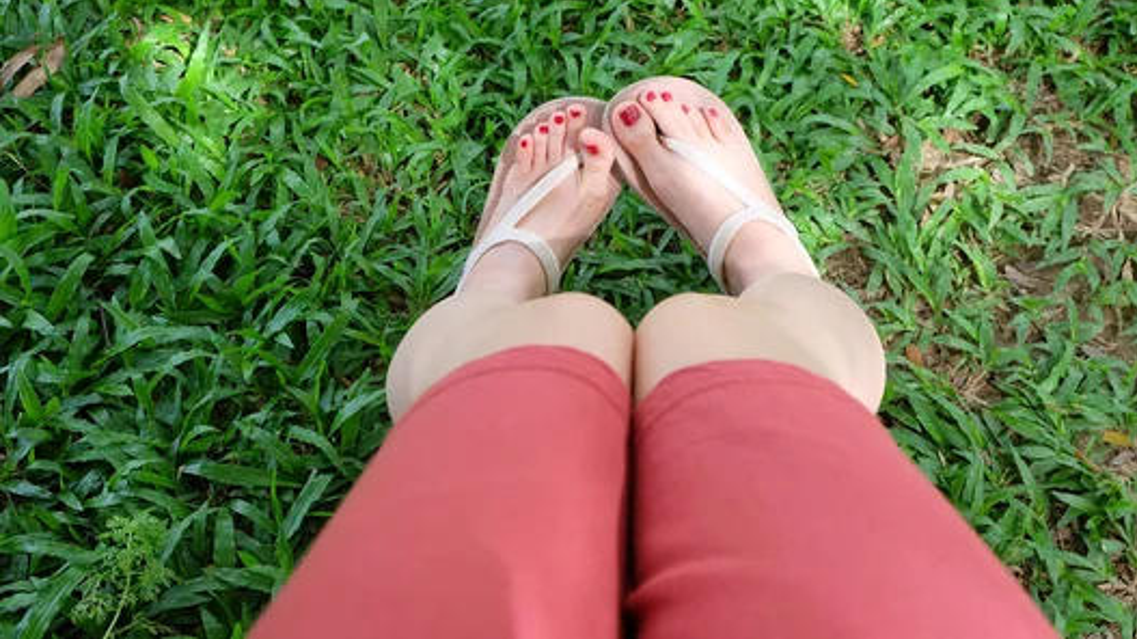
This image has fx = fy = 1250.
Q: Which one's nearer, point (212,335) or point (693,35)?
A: point (212,335)
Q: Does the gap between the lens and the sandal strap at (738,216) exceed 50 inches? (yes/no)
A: no
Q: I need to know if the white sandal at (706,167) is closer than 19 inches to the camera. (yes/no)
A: no
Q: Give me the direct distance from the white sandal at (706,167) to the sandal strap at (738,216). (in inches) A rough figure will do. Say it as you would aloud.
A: two inches
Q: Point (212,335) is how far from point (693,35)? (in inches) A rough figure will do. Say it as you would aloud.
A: seventeen inches
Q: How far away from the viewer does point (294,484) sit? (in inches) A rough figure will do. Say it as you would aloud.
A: thirty-three inches
